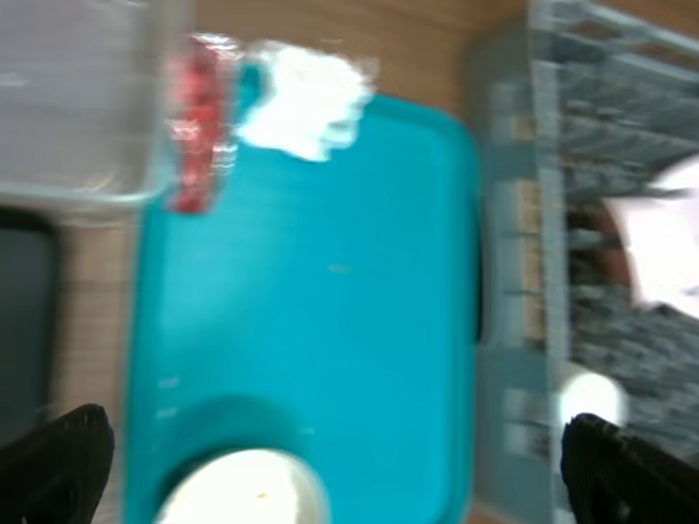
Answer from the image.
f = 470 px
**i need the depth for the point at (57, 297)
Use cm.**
32.0 centimetres

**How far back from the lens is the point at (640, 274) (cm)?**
43.6 centimetres

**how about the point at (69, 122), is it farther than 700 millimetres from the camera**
no

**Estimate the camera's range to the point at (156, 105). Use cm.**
26.7 centimetres

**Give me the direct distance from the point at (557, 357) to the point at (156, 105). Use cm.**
35.6 centimetres

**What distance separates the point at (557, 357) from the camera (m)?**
0.399 metres

